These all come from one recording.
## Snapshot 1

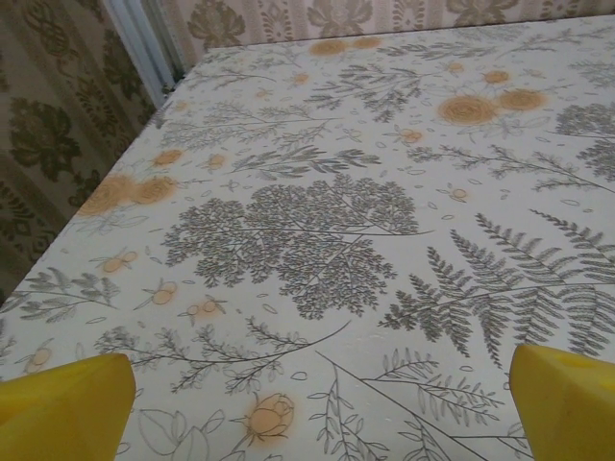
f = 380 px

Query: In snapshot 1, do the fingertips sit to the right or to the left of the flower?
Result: left
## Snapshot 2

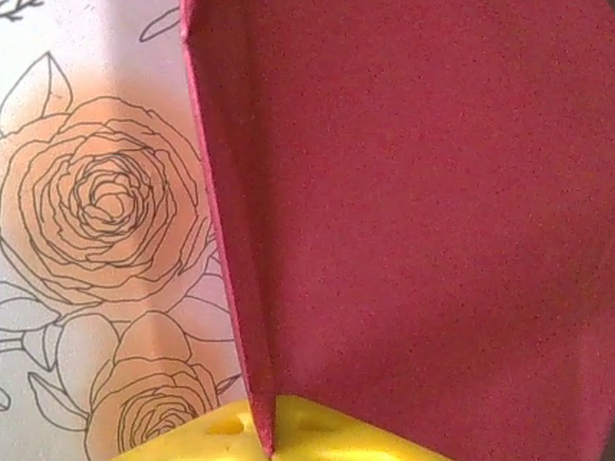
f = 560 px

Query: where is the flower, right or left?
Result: left
